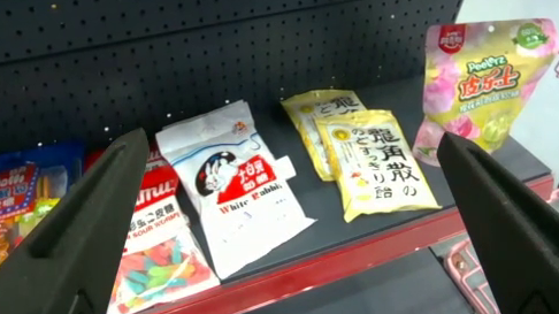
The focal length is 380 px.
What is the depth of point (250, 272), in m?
0.44
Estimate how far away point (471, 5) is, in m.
2.16
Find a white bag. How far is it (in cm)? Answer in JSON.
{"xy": [217, 154], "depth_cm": 50.2}
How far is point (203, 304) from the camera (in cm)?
42.9
